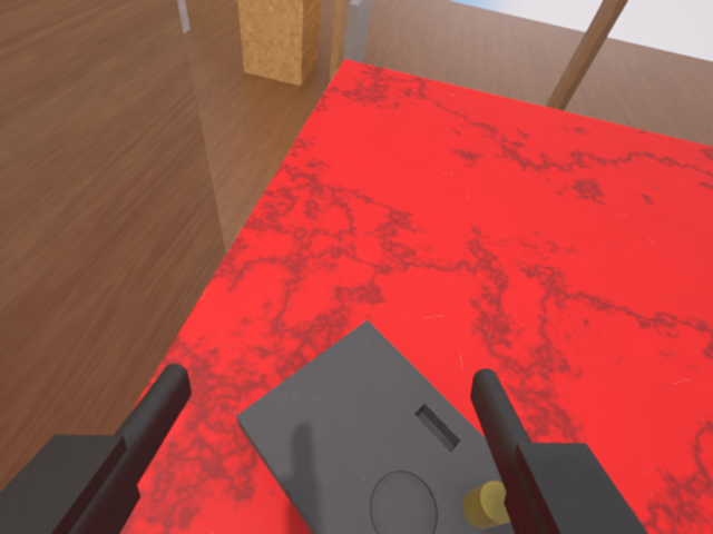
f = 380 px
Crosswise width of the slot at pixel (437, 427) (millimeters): 12 mm
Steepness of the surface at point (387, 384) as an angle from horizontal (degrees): 0°
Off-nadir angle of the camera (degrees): 40°
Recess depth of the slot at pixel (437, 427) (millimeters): 13 mm
